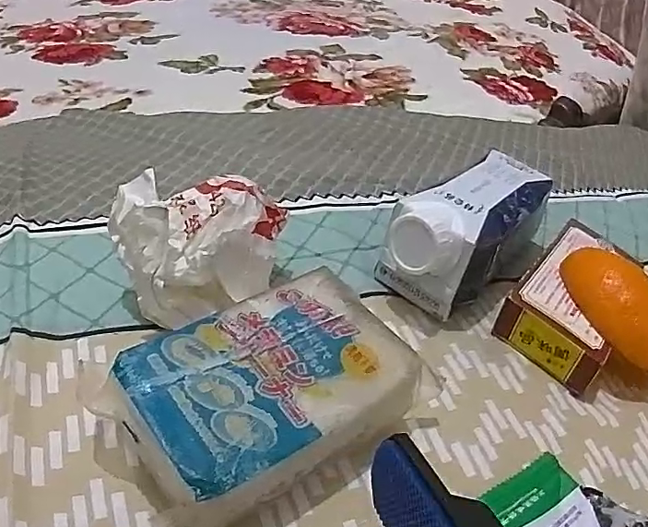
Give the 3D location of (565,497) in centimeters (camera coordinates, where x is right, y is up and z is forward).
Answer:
(10.3, -8.9, 20.0)

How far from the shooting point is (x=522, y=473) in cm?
21.1

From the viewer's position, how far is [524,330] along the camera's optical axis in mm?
265

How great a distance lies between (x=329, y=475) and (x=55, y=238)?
0.188m

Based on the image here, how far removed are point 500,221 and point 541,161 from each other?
237mm

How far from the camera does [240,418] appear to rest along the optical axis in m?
0.171

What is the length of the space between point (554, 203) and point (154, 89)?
1.508ft

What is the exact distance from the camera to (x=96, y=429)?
192mm

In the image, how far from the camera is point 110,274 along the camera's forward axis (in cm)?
26.1

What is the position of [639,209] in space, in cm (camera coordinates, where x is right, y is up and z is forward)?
(28.2, 4.9, 44.2)

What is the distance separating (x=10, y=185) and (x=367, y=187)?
0.751ft

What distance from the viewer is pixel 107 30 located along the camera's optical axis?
79.7 cm

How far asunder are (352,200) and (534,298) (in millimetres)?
135

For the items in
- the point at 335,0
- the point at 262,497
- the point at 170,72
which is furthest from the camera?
the point at 335,0

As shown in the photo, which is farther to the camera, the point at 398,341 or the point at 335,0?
the point at 335,0

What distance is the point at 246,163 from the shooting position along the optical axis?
37.1 cm

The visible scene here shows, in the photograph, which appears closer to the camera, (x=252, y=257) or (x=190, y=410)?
(x=190, y=410)

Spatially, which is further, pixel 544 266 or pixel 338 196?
pixel 338 196

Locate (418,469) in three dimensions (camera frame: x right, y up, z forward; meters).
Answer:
(0.020, -0.039, 0.104)

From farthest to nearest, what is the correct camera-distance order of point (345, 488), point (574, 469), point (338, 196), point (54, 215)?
point (338, 196) > point (54, 215) > point (574, 469) > point (345, 488)

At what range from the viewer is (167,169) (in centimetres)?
35.2

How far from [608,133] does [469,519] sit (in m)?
0.621

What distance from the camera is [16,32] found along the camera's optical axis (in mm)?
788
